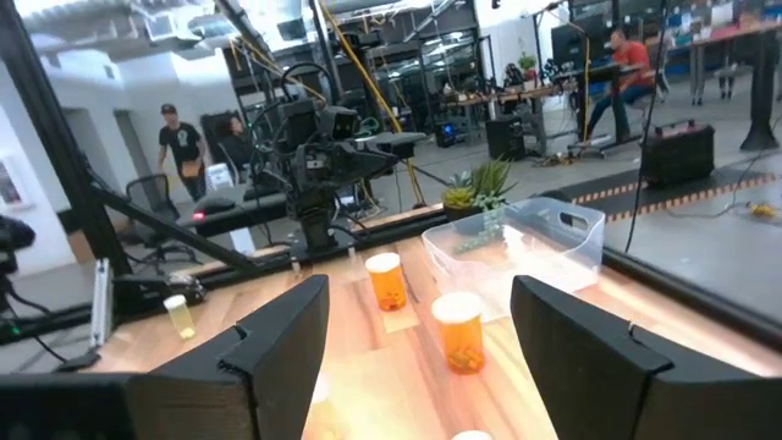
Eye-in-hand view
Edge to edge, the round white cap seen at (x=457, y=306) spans 4.7 centimeters.
